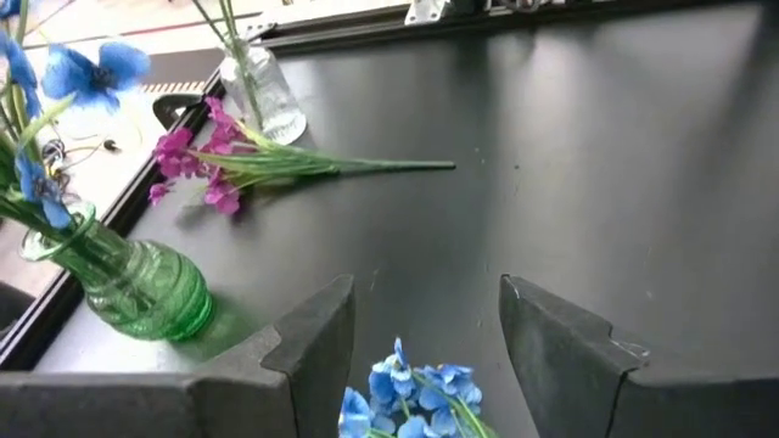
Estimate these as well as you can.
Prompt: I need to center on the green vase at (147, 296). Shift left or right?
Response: left

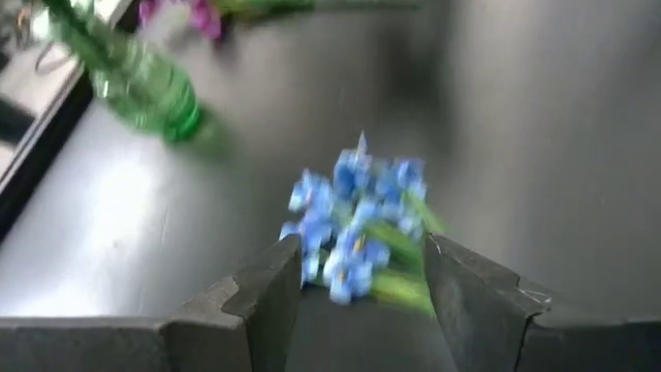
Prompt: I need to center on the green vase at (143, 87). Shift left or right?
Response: left

